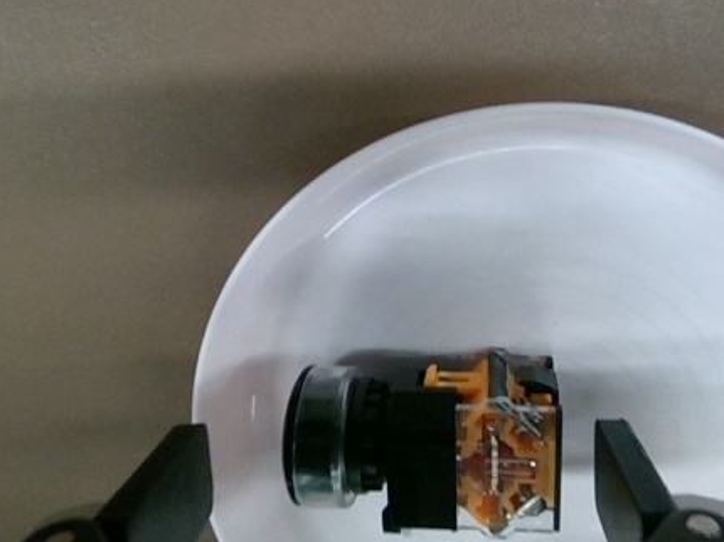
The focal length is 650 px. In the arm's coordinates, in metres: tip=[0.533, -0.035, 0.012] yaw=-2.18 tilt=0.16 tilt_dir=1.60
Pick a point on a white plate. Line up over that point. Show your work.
White plate: at (708, 307)
Going straight down, the gripper lands at: (402, 433)
Gap right in the image ≈ 0.077 m
Gap up in the image ≈ 0.029 m
Image right, in the arm's axes = (cos(yaw), sin(yaw)) = (cos(-2.18), sin(-2.18)) = (-0.572, -0.820)
Image up, in the arm's axes = (-sin(yaw), cos(yaw)) = (0.820, -0.572)
Move = gap right × image right + gap up × image up = 0.077 × (-0.572, -0.820) + 0.029 × (0.820, -0.572) = (-0.020, -0.080) m
New position = tip + move = (0.533, -0.035) + (-0.020, -0.080) = (0.513, -0.115) m
Length of the move = √((-0.020)² + (-0.080)²) = 0.082 m
Lined up to begin with (within 0.02 m)? 0.082 ≥ 0.02, so no
